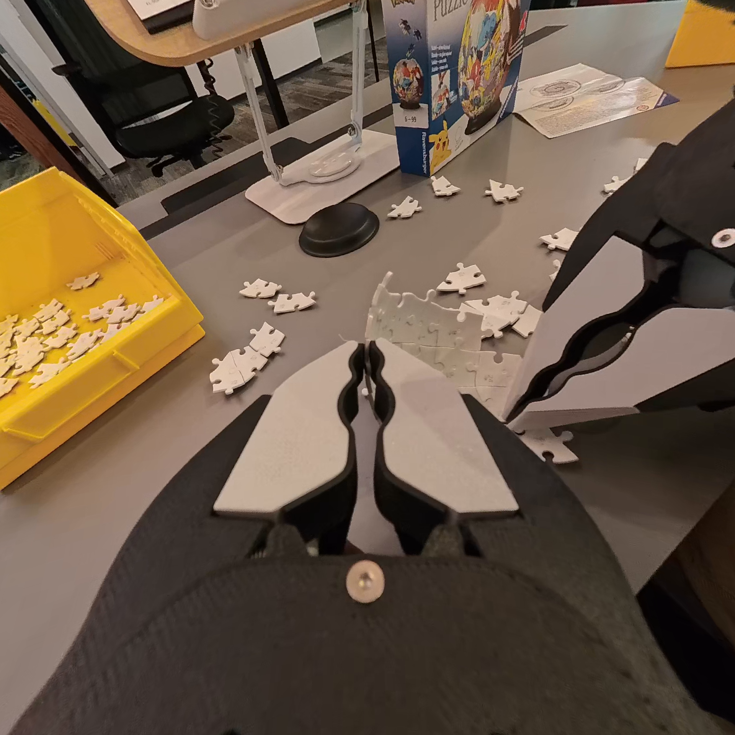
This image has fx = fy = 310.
Please determine whether the spot at pixel x=255, y=420 is closer to the camera than the yellow bin at x=59, y=222. Answer in JSON. Answer: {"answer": true}
Please determine whether the puzzle box at x=457, y=79 is closer to the camera than the instruction sheet at x=588, y=99. Answer in JSON. Answer: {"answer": true}
Please determine whether the black round stand at x=338, y=231 is closer to the camera than the spot at pixel x=519, y=298. Answer in JSON. Answer: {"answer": false}
